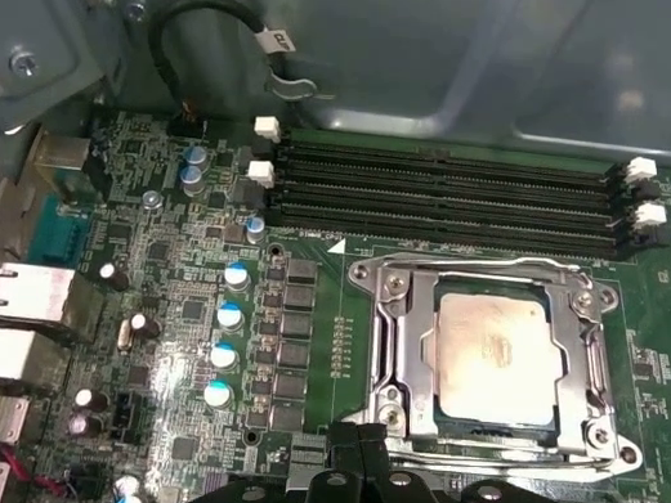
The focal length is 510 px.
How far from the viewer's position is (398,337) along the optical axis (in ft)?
0.580

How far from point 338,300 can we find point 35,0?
4.97 inches

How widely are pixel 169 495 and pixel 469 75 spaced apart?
6.85 inches

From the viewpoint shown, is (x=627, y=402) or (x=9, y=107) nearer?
(x=9, y=107)

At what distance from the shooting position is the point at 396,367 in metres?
0.173

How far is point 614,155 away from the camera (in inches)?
8.51

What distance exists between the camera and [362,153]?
8.07 inches

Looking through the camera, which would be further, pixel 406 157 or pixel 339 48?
pixel 406 157

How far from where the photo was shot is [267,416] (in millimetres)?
168

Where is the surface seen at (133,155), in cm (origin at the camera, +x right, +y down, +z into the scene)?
(-8.1, -3.9, 20.2)

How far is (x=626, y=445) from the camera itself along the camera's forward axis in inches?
6.84

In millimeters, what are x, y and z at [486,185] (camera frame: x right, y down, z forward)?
(60, -26, 205)

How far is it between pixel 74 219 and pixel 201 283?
0.174ft

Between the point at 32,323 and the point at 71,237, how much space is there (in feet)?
0.136

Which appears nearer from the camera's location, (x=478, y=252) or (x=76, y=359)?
(x=76, y=359)

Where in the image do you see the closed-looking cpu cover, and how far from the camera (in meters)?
[398,355], 0.174 meters

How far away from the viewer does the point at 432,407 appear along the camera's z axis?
0.168 meters

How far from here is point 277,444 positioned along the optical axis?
0.165 metres
